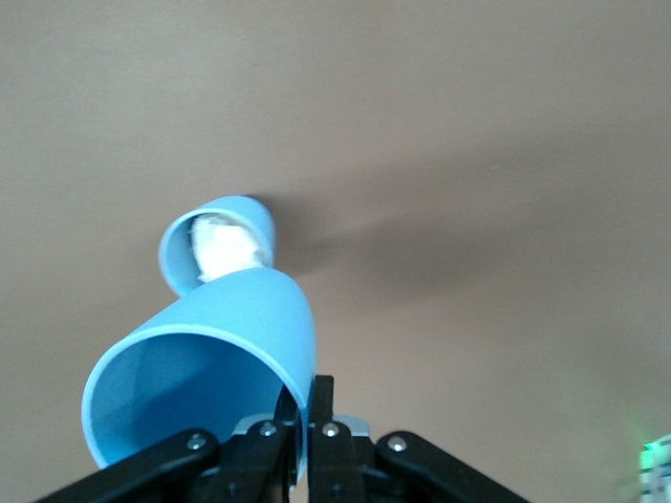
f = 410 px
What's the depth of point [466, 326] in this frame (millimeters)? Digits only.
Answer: 431
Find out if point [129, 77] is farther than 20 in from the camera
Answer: No.
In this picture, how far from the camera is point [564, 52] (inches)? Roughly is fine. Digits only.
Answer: 14
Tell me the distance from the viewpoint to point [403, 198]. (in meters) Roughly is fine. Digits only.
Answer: 0.38
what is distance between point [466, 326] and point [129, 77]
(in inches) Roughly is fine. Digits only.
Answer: 16
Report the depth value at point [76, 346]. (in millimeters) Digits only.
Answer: 421
